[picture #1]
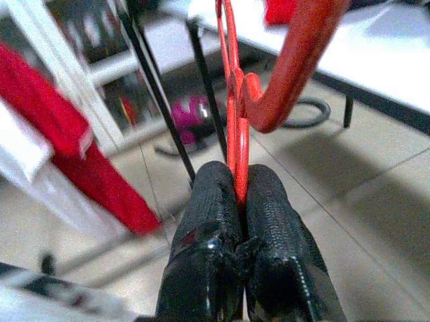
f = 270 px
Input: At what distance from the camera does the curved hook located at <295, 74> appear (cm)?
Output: 5.5
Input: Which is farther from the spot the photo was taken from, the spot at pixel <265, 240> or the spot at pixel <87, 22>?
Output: spot at pixel <87, 22>
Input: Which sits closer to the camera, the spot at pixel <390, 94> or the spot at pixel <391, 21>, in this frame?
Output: spot at pixel <390, 94>
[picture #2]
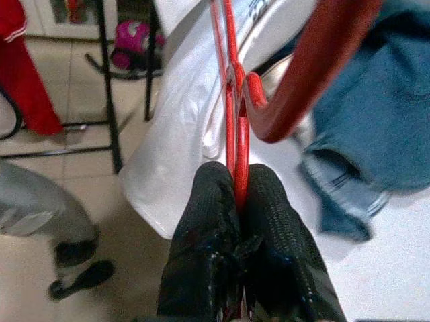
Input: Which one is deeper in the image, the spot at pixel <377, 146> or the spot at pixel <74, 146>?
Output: spot at pixel <74, 146>
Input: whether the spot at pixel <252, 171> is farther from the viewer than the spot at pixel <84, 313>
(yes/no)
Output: no
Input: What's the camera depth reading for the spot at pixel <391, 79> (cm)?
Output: 27.8
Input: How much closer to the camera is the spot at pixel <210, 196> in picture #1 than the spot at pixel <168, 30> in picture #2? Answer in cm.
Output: 38.5
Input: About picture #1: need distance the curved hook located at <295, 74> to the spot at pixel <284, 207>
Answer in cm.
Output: 3.2
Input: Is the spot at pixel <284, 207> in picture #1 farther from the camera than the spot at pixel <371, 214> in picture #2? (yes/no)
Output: no
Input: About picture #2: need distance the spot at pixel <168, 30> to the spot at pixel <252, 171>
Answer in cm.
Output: 43.7
